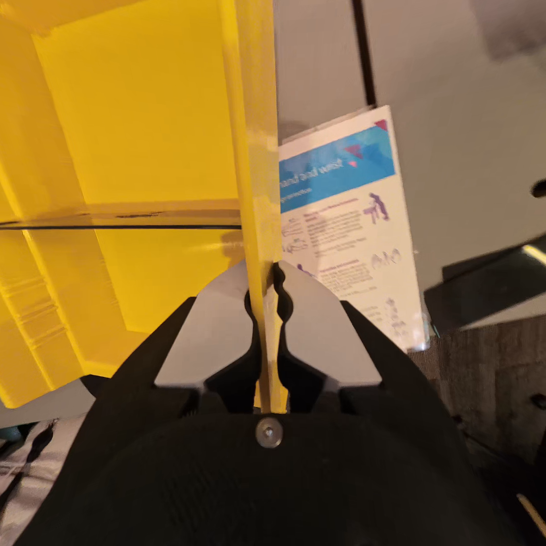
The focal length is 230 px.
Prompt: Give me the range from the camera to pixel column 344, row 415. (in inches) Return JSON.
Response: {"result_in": 2.1}

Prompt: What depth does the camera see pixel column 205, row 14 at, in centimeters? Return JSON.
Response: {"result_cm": 13.6}

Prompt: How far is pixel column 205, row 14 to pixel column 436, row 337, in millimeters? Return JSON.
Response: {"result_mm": 1336}

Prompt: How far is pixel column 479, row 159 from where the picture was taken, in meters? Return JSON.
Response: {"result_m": 0.252}

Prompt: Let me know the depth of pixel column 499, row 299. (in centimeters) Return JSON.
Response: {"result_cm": 30.1}

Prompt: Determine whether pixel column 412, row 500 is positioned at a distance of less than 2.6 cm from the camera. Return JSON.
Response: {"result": false}

